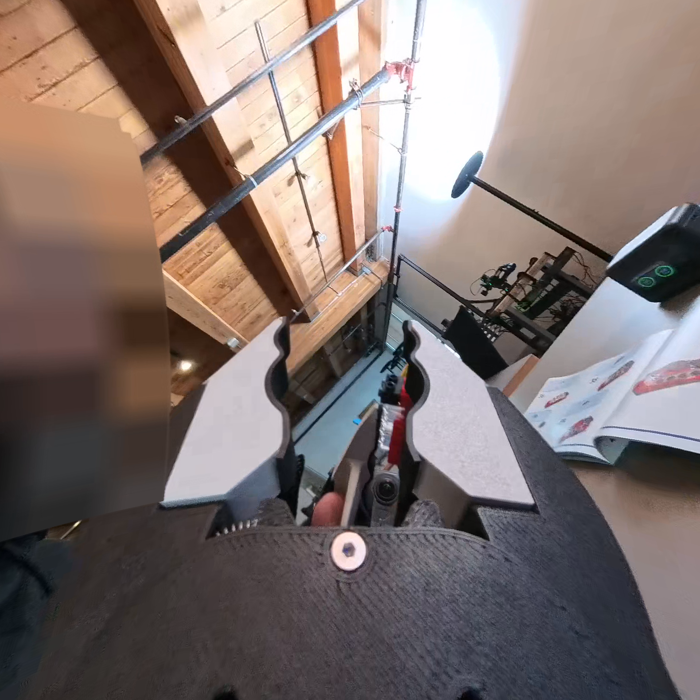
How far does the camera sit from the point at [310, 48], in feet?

8.1 ft

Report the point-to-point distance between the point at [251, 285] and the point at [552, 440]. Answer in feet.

13.2 ft

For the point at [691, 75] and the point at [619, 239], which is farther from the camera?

the point at [619, 239]

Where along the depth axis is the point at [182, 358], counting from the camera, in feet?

12.4 ft

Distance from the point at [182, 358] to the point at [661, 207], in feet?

15.8 ft

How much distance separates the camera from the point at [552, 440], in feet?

0.9 ft

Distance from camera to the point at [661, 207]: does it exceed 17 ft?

no

